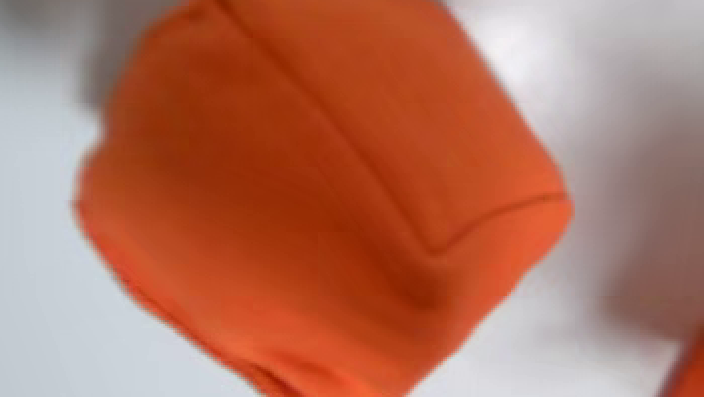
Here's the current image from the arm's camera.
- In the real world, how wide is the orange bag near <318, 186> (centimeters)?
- It measures about 6.9cm.
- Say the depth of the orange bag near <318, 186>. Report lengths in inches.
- Depth: 3.8in.
